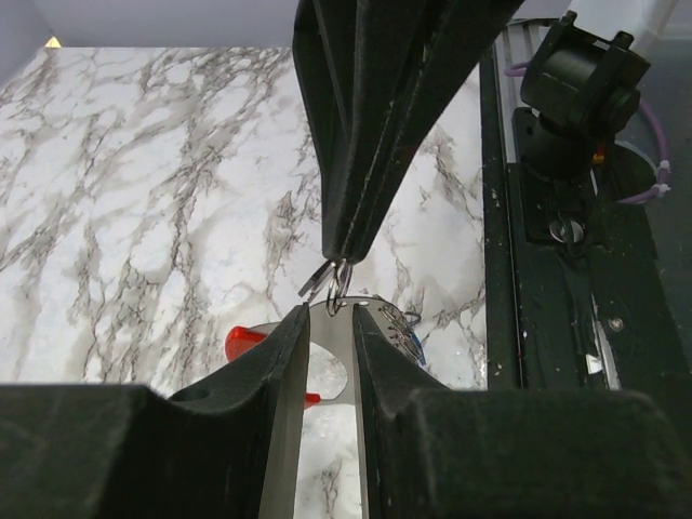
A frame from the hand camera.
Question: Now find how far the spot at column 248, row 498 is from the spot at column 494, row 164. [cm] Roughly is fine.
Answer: 47

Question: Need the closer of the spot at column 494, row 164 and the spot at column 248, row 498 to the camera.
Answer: spot at column 248, row 498

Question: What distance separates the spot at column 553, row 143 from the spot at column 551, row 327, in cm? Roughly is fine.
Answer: 18

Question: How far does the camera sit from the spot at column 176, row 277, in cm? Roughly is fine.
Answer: 41

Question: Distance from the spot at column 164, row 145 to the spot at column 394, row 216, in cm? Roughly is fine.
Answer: 31

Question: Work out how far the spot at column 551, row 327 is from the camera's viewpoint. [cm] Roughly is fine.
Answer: 36

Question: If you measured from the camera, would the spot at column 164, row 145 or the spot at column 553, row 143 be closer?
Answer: spot at column 553, row 143

